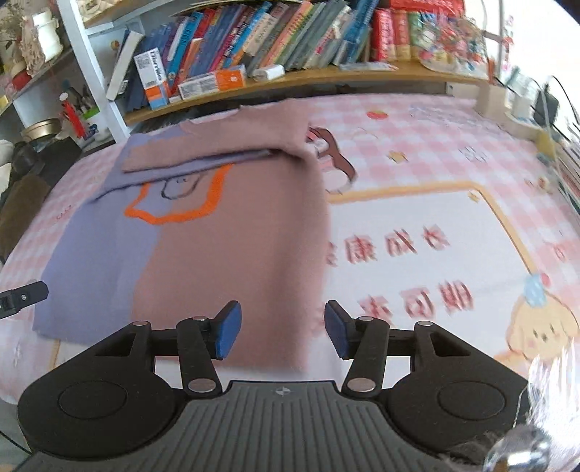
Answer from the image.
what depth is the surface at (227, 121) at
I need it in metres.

0.436

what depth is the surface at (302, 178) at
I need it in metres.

0.300

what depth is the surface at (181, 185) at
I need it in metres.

0.339

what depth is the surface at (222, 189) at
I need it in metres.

0.313

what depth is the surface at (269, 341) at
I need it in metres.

0.187

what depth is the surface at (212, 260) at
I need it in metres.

0.244

